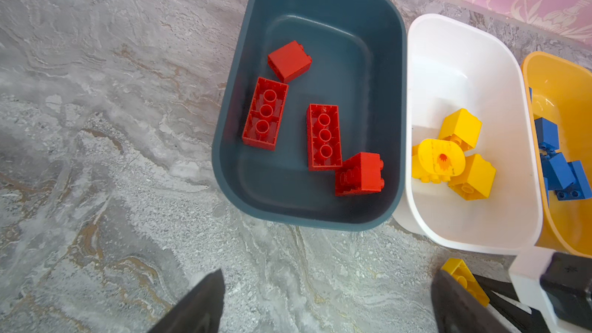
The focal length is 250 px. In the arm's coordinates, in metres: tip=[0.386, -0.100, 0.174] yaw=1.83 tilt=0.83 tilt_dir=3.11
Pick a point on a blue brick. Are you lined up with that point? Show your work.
Blue brick: pixel (547, 130)
Spot straight below the gripper: (276, 251)
Error right in the image ≈ 0.382 m
Error up in the image ≈ 0.145 m
Image right, in the arm's axes = (cos(yaw), sin(yaw)) = (cos(1.83), sin(1.83)) = (-0.256, 0.967)
Image up, in the arm's axes = (-sin(yaw), cos(yaw)) = (-0.967, -0.256)
Move = error right × image right + error up × image up = 0.382 × (-0.256, 0.967) + 0.145 × (-0.967, -0.256) = (-0.238, 0.332) m
Target = tip + move = (0.386, -0.100) + (-0.238, 0.332) = (0.148, 0.232) m
Distance to move = √((-0.238)² + 0.332²) = 0.408 m
Lined up (within 0.02 m)? 0.408 ≥ 0.02, so no
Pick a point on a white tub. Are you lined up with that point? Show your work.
White tub: pixel (463, 69)
Spot straight below the gripper: (276, 251)
Error right in the image ≈ 0.250 m
Error up in the image ≈ 0.219 m
Image right, in the arm's axes = (cos(yaw), sin(yaw)) = (cos(1.83), sin(1.83)) = (-0.256, 0.967)
Image up, in the arm's axes = (-sin(yaw), cos(yaw)) = (-0.967, -0.256)
Move = error right × image right + error up × image up = 0.250 × (-0.256, 0.967) + 0.219 × (-0.967, -0.256) = (-0.276, 0.186) m
Target = tip + move = (0.386, -0.100) + (-0.276, 0.186) = (0.110, 0.086) m
Distance to move = √((-0.276)² + 0.186²) = 0.333 m
Lined up (within 0.02 m)? 0.333 ≥ 0.02, so no
